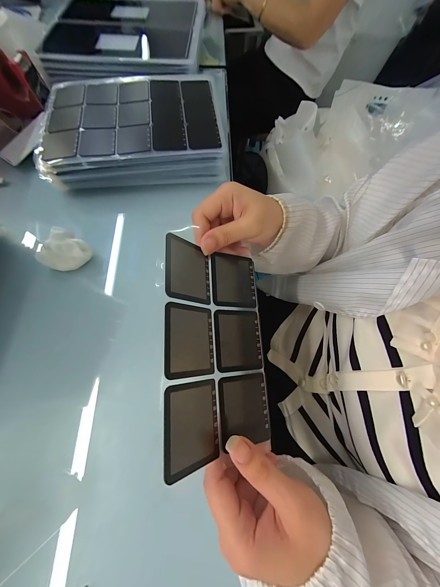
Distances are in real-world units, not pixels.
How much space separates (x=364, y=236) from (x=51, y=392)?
0.601 metres

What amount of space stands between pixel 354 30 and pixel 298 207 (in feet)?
3.132

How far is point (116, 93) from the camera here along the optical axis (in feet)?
1.170

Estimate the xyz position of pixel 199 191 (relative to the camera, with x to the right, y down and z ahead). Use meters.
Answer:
(-0.036, -0.179, 0.375)

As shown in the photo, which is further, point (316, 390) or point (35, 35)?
point (35, 35)

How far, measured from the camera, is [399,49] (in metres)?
1.086

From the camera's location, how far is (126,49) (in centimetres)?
43.9

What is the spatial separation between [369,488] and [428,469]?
6.7 cm

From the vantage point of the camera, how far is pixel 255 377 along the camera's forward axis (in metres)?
0.202

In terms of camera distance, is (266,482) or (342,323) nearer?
(266,482)

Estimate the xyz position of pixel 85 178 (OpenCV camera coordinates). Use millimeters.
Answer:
(-211, -181, 338)

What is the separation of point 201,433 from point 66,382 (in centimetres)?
43.5

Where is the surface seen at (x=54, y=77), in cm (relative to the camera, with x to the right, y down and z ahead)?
(-33.5, -43.7, 43.5)

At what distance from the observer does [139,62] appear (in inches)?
16.00

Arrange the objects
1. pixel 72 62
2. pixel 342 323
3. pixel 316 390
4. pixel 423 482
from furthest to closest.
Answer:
pixel 72 62 → pixel 316 390 → pixel 342 323 → pixel 423 482

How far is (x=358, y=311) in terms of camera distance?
0.248 m

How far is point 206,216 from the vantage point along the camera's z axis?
212 mm

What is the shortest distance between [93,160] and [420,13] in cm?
172.9

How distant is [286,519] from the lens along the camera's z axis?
14.2cm

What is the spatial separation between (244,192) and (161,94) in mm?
309

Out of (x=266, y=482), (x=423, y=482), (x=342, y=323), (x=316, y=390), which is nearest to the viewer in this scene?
(x=266, y=482)

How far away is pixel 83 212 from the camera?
386 millimetres

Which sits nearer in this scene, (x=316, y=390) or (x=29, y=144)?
(x=316, y=390)
